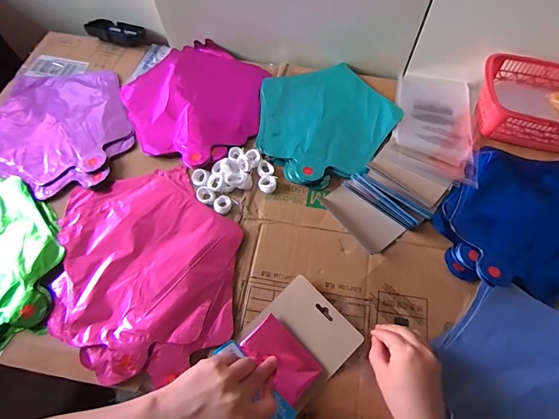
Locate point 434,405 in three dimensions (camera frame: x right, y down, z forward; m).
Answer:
(0.156, 0.198, 0.347)

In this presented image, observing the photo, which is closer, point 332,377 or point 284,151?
point 332,377

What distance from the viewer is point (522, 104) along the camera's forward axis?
22.30 inches

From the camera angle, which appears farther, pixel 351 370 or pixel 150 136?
pixel 150 136

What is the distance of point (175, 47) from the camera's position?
69.3 cm

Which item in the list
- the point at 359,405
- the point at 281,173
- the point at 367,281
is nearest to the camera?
the point at 359,405

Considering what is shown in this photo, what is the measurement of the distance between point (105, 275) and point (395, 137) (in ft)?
1.563

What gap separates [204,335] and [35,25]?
1.009 m

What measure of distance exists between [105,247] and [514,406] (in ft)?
1.821

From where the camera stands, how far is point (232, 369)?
36.4 cm

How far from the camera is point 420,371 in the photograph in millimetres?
352

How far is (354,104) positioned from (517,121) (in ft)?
0.835

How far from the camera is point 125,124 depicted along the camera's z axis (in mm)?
600

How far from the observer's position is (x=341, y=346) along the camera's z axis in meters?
0.430

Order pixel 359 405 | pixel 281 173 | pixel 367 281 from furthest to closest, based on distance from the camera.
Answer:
pixel 281 173 > pixel 367 281 > pixel 359 405

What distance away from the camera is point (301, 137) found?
57.3cm

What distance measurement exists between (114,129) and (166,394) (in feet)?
1.405

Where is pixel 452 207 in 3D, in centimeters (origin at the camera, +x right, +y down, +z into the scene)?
(25.8, -0.3, 51.0)

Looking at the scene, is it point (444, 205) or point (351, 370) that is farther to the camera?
point (444, 205)

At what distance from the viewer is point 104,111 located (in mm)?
610

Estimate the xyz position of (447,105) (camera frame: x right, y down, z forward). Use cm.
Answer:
(30.1, -18.7, 61.3)

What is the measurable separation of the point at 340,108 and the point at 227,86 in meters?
0.207

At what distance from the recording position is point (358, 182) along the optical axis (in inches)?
20.49
